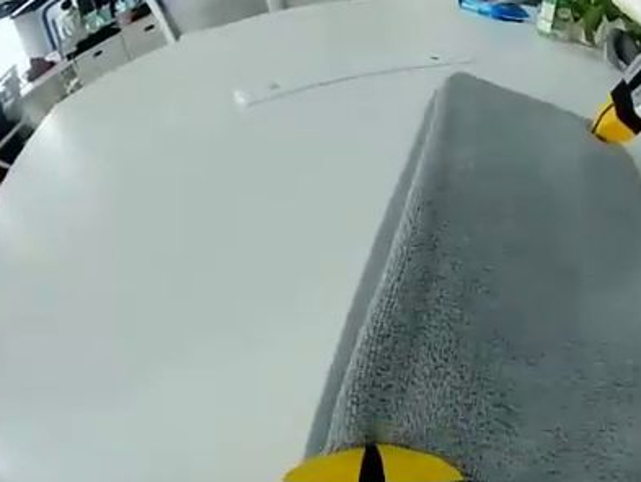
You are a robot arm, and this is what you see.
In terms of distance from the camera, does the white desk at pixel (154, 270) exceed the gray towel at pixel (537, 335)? yep
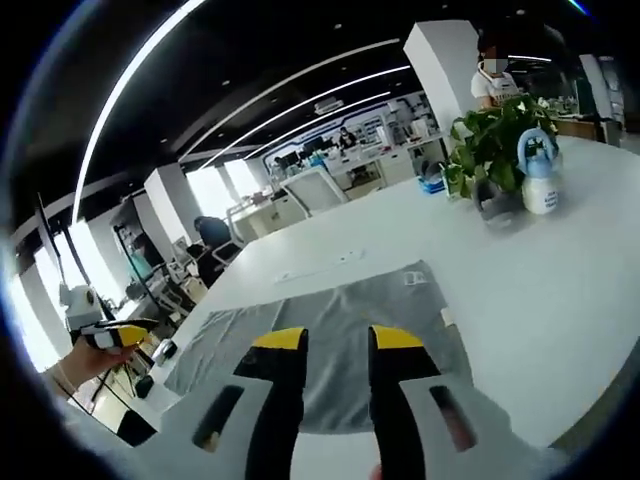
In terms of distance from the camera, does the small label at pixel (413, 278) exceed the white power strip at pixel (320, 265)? nope
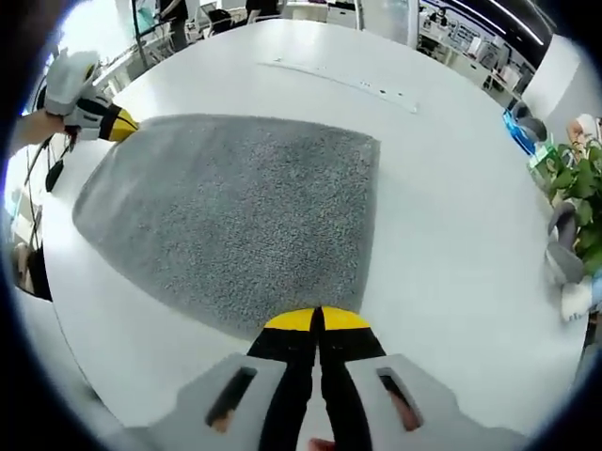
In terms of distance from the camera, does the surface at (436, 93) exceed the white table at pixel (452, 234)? yep
